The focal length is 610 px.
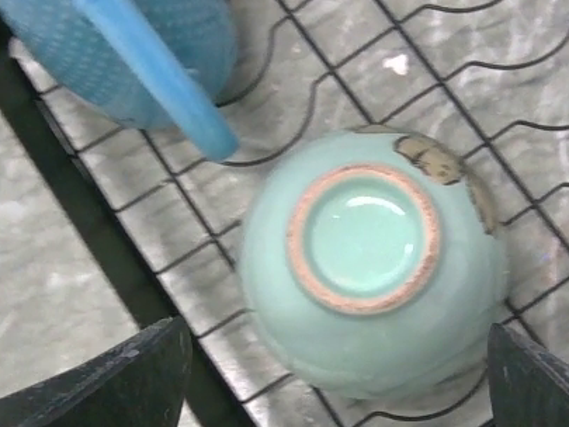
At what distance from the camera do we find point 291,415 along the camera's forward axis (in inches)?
10.70

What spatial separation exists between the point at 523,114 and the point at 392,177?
120 millimetres

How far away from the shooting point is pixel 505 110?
29.3 cm

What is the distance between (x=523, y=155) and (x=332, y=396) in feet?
0.482

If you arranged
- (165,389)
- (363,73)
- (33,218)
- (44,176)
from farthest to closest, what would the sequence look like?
(33,218)
(363,73)
(44,176)
(165,389)

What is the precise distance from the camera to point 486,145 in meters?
0.282

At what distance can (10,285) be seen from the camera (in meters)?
0.327

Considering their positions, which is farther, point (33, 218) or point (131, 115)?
point (33, 218)

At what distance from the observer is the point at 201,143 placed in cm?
24.1

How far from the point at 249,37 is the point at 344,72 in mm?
51

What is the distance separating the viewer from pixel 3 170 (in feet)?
1.118

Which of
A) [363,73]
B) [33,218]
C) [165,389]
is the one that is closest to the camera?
[165,389]

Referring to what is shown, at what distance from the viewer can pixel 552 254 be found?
0.274 metres

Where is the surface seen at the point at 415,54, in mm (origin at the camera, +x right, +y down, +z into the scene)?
(63, -76, 291)

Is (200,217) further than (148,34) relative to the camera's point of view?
Yes

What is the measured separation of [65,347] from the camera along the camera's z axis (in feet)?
1.034

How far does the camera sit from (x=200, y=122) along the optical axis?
0.766ft

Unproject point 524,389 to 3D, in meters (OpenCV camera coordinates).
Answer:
(0.046, 0.034, 0.109)

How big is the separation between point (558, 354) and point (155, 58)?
21.4cm

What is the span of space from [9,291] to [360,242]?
206 mm

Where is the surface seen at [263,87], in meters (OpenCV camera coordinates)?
(-0.009, -0.061, 0.307)

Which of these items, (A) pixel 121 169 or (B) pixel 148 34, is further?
(A) pixel 121 169

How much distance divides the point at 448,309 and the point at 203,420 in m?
0.100
